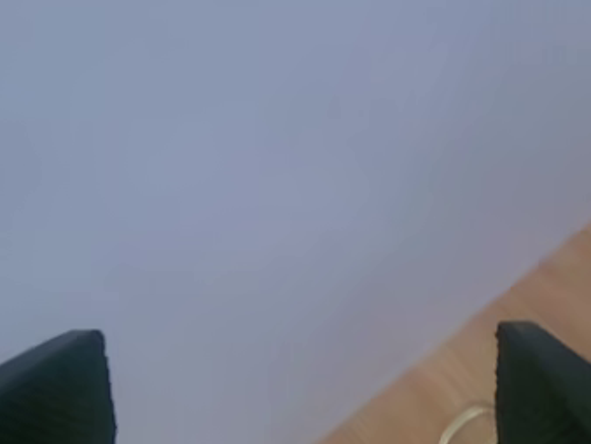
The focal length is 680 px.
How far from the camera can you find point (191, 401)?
450mm

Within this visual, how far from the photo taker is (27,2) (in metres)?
0.253

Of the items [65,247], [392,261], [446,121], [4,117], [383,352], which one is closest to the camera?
[4,117]

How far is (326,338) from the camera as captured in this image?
1.560ft

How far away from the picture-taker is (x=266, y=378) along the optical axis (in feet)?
1.554

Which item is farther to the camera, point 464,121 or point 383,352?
point 383,352

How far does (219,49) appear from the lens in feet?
0.983

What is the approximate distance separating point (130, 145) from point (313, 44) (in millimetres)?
95

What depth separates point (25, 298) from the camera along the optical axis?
33.7 centimetres

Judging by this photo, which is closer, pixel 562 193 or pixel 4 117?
pixel 4 117

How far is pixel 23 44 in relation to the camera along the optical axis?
0.262 metres

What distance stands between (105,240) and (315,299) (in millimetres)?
152

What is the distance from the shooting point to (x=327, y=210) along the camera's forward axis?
0.396m

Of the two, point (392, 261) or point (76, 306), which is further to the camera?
point (392, 261)

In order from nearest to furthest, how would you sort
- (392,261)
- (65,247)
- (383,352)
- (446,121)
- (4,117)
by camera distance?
(4,117) < (65,247) < (446,121) < (392,261) < (383,352)

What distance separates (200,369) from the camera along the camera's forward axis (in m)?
0.435

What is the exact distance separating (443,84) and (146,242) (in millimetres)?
180

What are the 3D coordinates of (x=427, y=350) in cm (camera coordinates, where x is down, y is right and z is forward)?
(10.5, 10.9, 55.3)

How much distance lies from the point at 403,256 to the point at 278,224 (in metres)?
0.110

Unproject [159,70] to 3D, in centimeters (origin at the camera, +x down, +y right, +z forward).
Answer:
(-6.4, -5.6, 29.3)

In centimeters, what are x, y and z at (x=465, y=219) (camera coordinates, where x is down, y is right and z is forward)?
(-0.2, 11.9, 46.3)

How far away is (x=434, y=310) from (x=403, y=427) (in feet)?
0.321

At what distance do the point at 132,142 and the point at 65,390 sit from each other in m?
0.215
